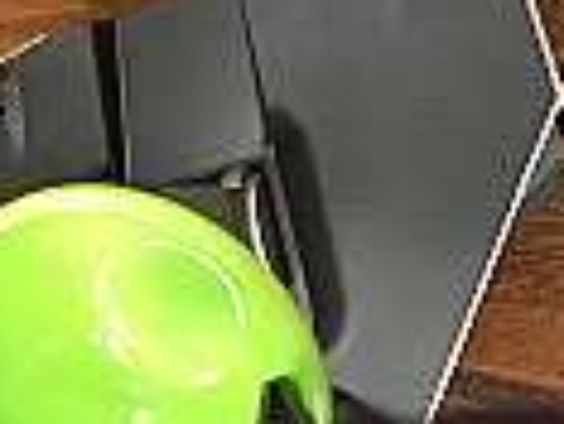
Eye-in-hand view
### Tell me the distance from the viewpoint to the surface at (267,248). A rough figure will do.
34 cm.

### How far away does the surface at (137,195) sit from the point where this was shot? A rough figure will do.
11 cm.

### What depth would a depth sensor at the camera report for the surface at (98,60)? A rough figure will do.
50 cm.

